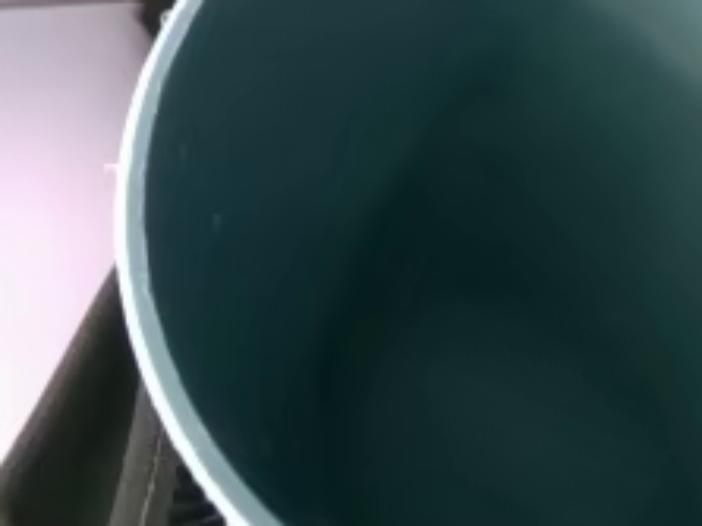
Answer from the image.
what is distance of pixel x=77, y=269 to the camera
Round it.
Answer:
About 0.41 m from the camera.
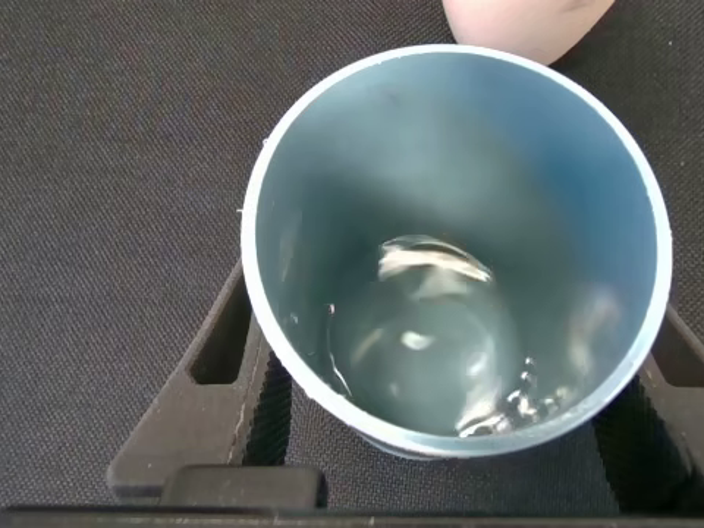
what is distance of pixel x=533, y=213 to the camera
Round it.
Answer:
About 0.12 m from the camera.
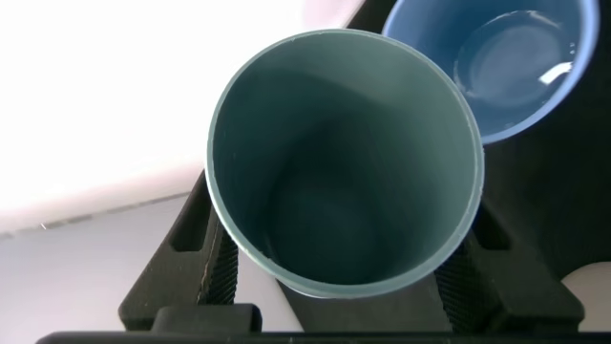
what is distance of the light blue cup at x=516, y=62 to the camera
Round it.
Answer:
About 0.19 m from the camera.
